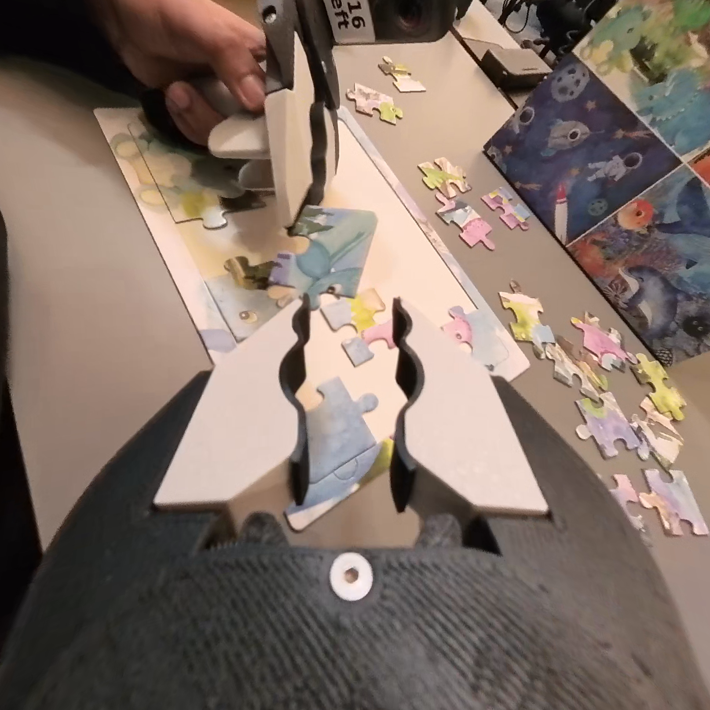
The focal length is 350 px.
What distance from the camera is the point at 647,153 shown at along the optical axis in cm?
31.2

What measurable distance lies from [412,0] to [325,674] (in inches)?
11.42

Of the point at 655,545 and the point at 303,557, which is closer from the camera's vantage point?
the point at 303,557

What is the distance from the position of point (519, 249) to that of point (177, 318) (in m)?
0.32

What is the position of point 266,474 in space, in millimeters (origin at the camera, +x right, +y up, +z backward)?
(-17, -22, -69)

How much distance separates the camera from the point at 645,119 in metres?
0.31

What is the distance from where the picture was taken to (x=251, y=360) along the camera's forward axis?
9.7cm

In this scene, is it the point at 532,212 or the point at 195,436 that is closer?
the point at 195,436

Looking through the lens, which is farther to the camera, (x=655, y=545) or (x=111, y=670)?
(x=655, y=545)

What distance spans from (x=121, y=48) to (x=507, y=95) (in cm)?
50.6

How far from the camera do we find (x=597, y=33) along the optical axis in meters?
0.31

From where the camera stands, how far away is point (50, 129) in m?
0.22

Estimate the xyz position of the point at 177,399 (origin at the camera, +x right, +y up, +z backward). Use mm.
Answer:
(-42, -10, -85)

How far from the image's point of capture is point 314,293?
203 millimetres

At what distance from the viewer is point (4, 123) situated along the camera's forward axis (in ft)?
0.68

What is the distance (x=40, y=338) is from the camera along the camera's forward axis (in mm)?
173
